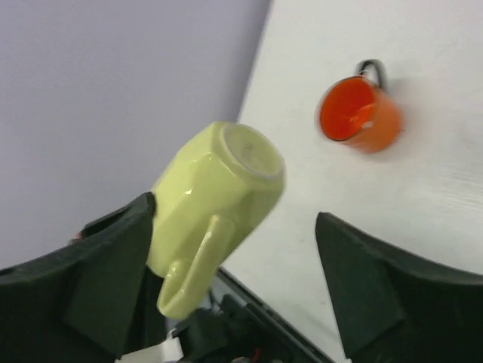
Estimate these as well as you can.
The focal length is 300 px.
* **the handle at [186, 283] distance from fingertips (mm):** 54
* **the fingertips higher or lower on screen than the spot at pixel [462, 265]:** higher
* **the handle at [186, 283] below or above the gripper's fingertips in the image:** below
